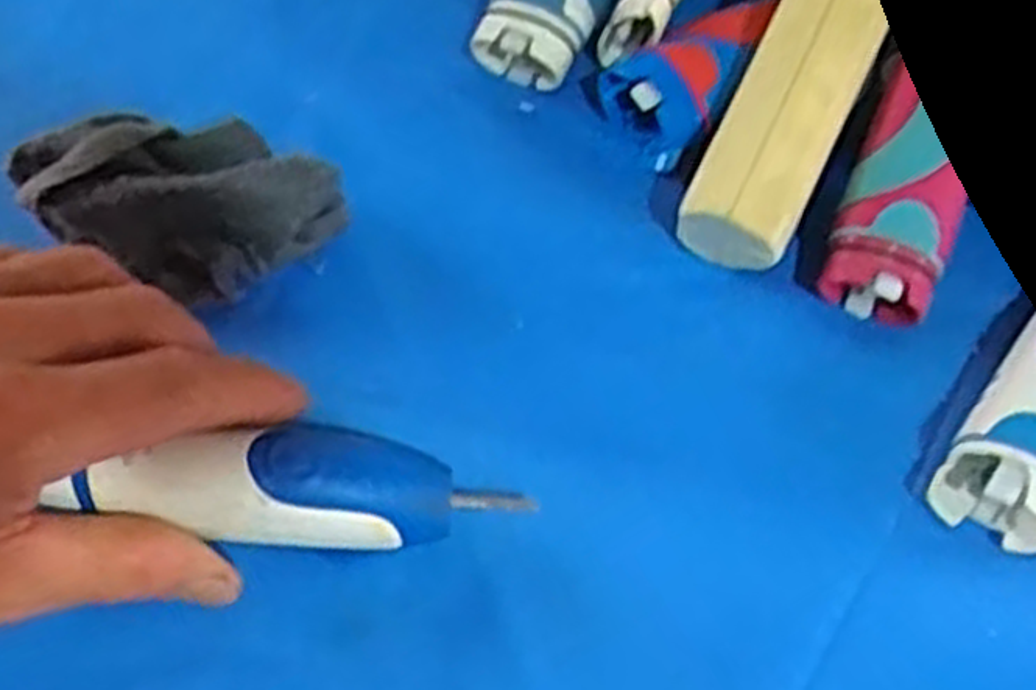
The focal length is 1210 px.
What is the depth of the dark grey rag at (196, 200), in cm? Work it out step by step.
Edge pixels: (36, 135), (294, 262)
Actual size ≈ 8.6 cm
Apparent size = √((294 - 36)² + (262 - 135)²) = 288 px
Depth = focal length · actual size / apparent size = 1210 · 8.6 / 288 = 36.1 cm
